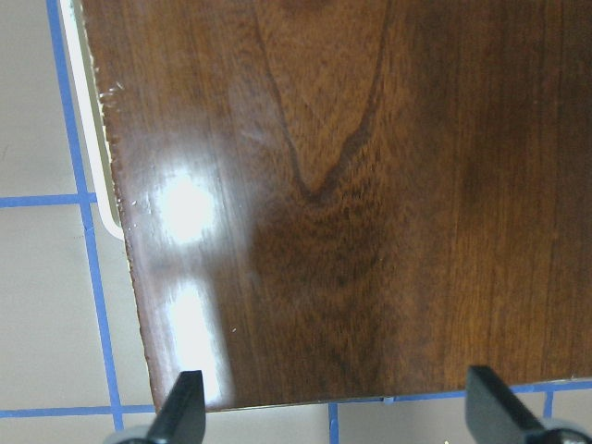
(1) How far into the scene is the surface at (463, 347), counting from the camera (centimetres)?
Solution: 23.6 centimetres.
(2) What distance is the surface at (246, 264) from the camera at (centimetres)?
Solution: 22.4 centimetres.
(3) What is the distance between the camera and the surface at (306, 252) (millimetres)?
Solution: 223 millimetres.
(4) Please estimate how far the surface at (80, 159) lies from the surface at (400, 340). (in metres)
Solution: 0.353 metres.
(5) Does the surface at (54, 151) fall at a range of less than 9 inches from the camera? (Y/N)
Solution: N.
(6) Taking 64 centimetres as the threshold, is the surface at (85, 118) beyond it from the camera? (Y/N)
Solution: N.
